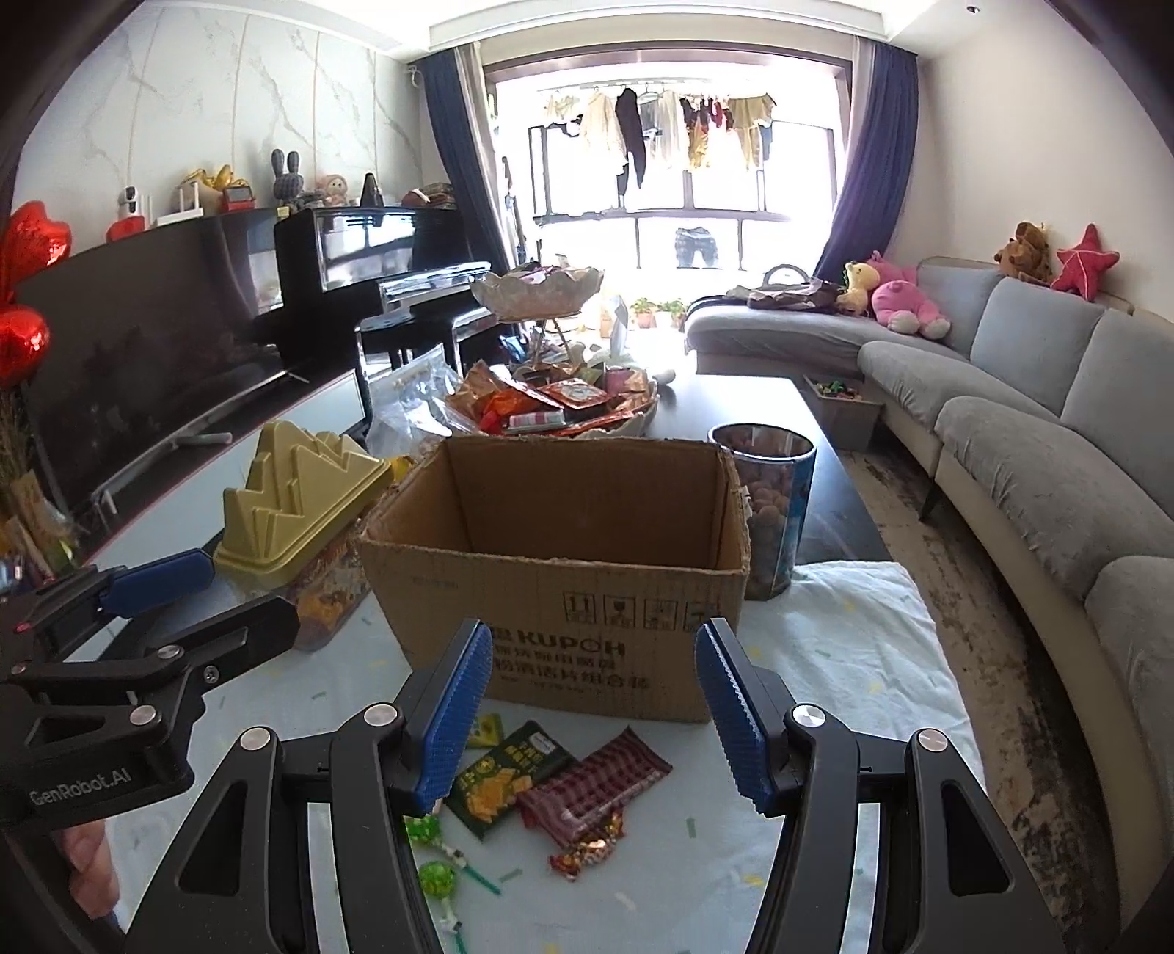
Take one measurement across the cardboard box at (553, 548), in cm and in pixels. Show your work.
True size ≈ 20.4 cm
Edge pixels: (545, 706), (560, 438)
Size in pixels = √((560 - 545)² + (706 - 438)²) = 268 px
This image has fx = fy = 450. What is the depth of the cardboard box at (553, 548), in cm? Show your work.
Depth = focal length · true size / size in pixels = 450 · 20.4 / 268 = 34.3 cm
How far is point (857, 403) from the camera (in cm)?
142.3
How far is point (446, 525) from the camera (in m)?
0.38
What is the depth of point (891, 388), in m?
1.26
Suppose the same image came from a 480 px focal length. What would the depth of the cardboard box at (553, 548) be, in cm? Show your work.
Depth = focal length · true size / size in pixels = 480 · 20.4 / 268 = 36.5 cm
